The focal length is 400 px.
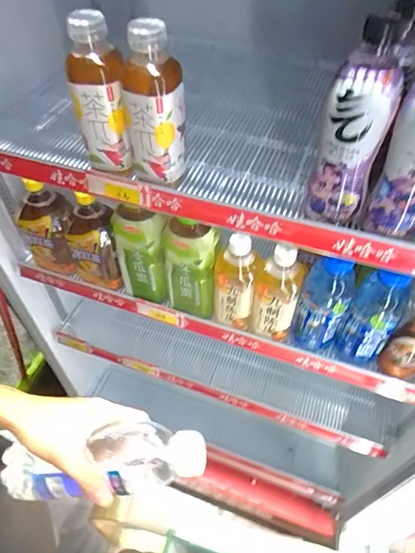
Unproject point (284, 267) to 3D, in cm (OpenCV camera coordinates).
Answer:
(10.6, -1.3, 55.5)

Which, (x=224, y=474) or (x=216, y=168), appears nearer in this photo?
(x=216, y=168)

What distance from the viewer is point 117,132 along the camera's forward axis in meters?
0.501

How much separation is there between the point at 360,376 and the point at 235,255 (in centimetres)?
28.3

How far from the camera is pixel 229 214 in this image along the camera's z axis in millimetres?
484

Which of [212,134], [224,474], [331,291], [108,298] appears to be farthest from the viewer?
[224,474]

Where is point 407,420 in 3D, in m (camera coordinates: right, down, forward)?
(0.414, 0.297, 0.828)

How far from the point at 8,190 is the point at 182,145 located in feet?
1.307

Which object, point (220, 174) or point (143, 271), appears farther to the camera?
point (143, 271)

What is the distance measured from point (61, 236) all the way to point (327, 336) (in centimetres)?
46.5

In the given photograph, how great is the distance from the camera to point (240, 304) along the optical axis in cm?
62.7

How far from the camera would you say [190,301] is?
2.205 ft

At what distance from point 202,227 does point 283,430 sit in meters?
0.839

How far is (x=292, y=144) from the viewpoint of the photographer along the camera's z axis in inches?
23.76

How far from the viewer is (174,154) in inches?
19.71

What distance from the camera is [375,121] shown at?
36.6 centimetres

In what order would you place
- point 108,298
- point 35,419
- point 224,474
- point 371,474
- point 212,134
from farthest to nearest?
point 224,474, point 371,474, point 108,298, point 212,134, point 35,419

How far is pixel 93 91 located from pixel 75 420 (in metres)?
0.362

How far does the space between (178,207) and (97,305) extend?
655mm

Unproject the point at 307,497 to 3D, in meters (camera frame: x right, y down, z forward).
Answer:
(0.285, 0.631, 1.134)

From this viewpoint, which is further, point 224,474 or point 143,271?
point 224,474

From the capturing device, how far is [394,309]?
1.726 feet

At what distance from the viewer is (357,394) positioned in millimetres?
881
